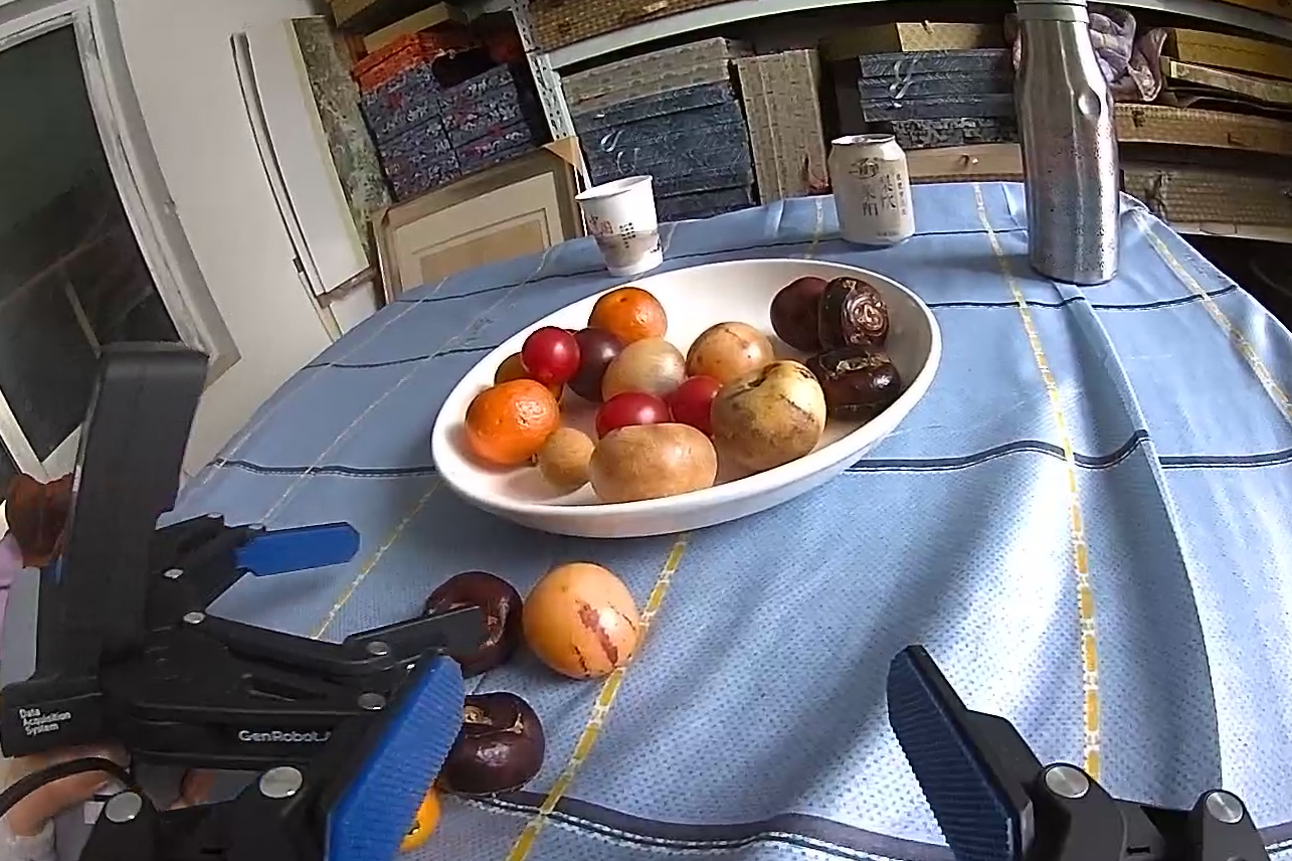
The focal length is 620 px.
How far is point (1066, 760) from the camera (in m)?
0.129
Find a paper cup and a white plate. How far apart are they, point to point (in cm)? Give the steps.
Paper cup: pixel (620, 209), depth ≈ 50.3 cm
White plate: pixel (721, 292), depth ≈ 38.6 cm
Offset in the image plane ≈ 14.1 cm
Depth offset = 50.3 - 38.6 = 11.7 cm
Total distance = √(offset in the image plane² + depth offset²) = √(14.1² + 11.7²) = 18.3 cm
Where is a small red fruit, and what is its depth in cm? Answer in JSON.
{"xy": [548, 350], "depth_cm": 29.1}
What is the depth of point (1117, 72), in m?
0.763
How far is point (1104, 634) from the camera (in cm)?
15.3
